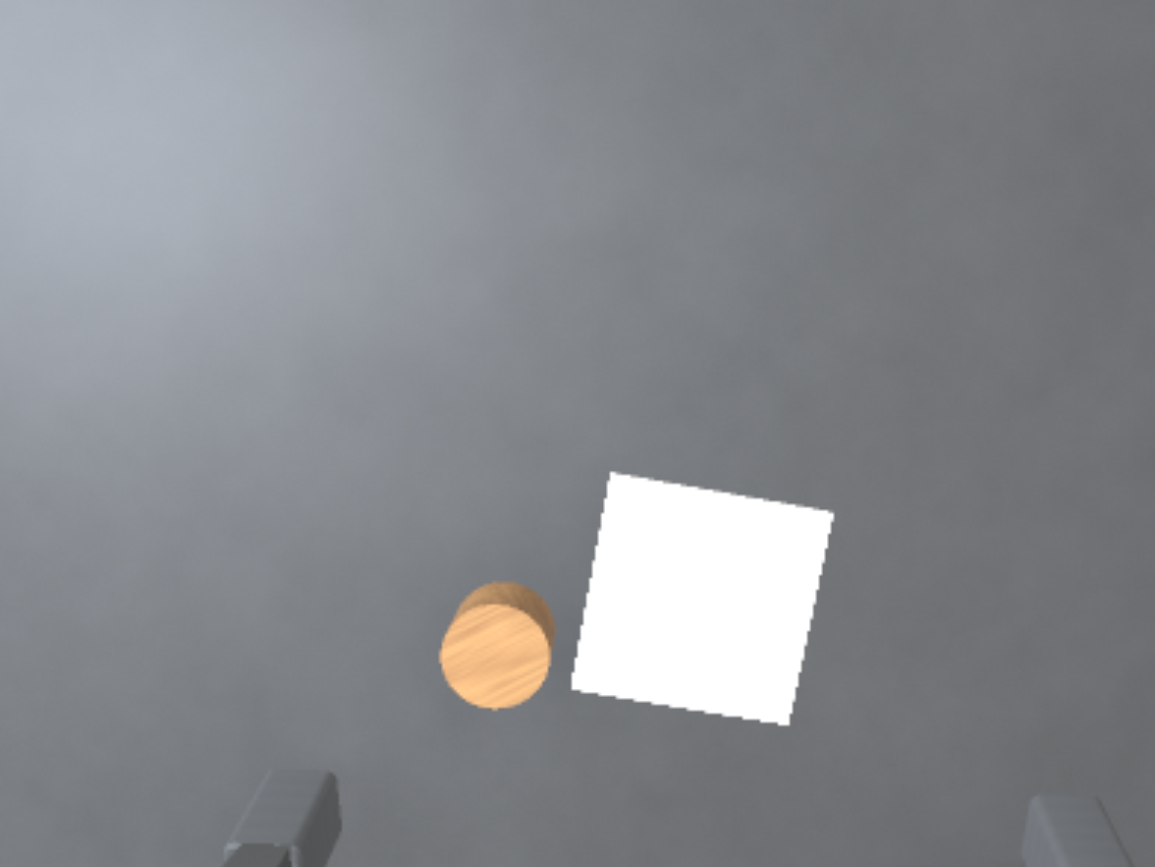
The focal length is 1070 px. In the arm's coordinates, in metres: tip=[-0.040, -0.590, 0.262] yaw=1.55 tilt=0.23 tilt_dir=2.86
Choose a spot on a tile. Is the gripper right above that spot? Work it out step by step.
Tile: at (699, 600)
Spot straight below the gripper: (649, 458)
Error right in the picture: about 0.021 m
Error up in the picture: about -0.057 m
Picture right, in the arm's axes = (cos(yaw), sin(yaw)) = (cos(1.55), sin(1.55)) = (0.021, 1.000)
Picture up, in the arm's axes = (-sin(yaw), cos(yaw)) = (-1.000, 0.021)
Move = error right * picture right + error up * picture up = 0.021 * (0.021, 1.000) + (-0.057) * (-1.000, 0.021) = (0.057, 0.020) m
Goal = tip + move = (-0.040, -0.590) + (0.057, 0.020) = (0.017, -0.570) m
Distance to move = sqrt(0.057^2 + 0.020^2) = 0.060 m
Lined up (within 0.02 m)? 0.060 >= 0.02, so no
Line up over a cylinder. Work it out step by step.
Cylinder: at (499, 644)
Spot straight below the gripper: (649, 458)
Error right in the picture: about -0.055 m
Error up in the picture: about -0.066 m
Picture right, in the arm's axes = (cos(yaw), sin(yaw)) = (cos(1.55), sin(1.55)) = (0.021, 1.000)
Picture up, in the arm's axes = (-sin(yaw), cos(yaw)) = (-1.000, 0.021)
Move = error right * picture right + error up * picture up = -0.055 * (0.021, 1.000) + (-0.066) * (-1.000, 0.021) = (0.065, -0.056) m
Goal = tip + move = (-0.040, -0.590) + (0.065, -0.056) = (0.025, -0.646) m
Distance to move = sqrt(0.065^2 + (-0.056)^2) = 0.086 m
Lined up already (within 0.02 m)? 0.086 >= 0.02, so no
